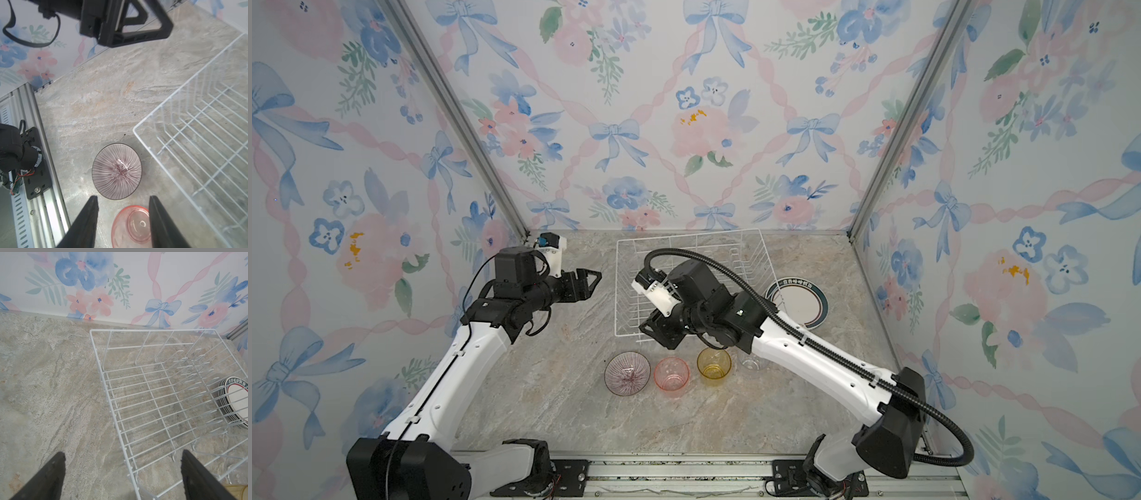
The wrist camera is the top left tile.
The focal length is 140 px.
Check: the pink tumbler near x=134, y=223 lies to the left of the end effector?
No
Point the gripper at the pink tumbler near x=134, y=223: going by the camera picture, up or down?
That's a move down.
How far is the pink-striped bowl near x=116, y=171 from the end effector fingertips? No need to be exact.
0.27 m.
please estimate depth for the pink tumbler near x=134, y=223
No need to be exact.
Around 0.31 m.
